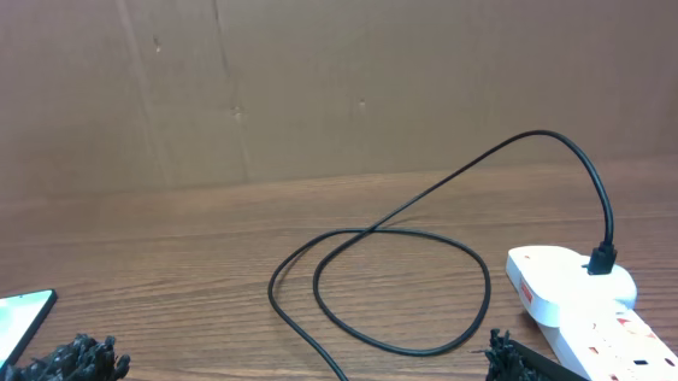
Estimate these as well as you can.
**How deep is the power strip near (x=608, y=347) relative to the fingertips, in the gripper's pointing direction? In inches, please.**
5.2 inches

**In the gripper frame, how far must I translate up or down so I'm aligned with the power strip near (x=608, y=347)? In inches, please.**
down 4.8 inches

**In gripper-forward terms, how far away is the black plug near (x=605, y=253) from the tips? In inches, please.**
6.5 inches

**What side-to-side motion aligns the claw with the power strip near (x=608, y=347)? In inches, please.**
right 8.2 inches

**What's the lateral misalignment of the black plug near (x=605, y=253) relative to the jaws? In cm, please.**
right 21.0 centimetres

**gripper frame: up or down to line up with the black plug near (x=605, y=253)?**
down

